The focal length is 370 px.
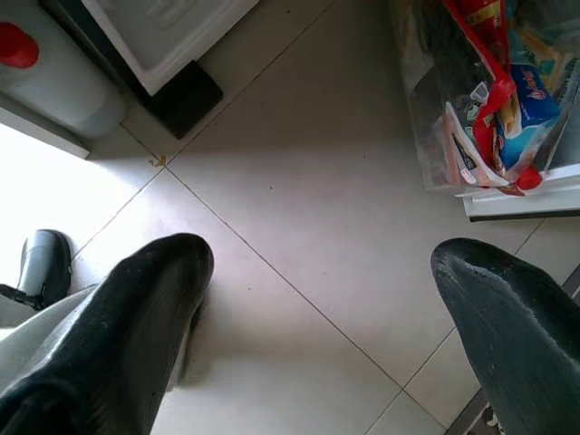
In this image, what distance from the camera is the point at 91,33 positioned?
39.4cm

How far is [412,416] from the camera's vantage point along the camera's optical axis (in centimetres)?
64.7

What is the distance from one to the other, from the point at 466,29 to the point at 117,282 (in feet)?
1.289

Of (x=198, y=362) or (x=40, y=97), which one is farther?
(x=198, y=362)

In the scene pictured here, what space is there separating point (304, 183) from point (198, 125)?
0.676ft

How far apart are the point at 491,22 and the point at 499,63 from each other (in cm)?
6.4

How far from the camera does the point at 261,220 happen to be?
628mm

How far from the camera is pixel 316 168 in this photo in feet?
2.083

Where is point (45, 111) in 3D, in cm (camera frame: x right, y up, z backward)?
(-31.4, 13.3, -46.6)

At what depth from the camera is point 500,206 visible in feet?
1.721

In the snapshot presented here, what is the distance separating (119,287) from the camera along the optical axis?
6.7 centimetres

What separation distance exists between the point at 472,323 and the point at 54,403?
0.273 feet

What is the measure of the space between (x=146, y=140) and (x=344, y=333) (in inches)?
18.75

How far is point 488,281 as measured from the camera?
76 mm

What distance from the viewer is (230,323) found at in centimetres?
62.2

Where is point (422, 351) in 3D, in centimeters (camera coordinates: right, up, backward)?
(24.1, -24.8, -65.6)

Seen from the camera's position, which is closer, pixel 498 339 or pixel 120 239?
pixel 498 339

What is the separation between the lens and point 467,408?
65.3 cm

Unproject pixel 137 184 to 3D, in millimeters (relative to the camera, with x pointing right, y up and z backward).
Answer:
(-256, 50, -612)

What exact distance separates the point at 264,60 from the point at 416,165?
32.7 centimetres

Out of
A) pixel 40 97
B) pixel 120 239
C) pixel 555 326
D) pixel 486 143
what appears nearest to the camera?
pixel 555 326

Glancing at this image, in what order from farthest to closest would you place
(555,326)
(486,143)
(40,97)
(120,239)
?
(120,239), (40,97), (486,143), (555,326)

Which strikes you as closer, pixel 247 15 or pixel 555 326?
pixel 555 326
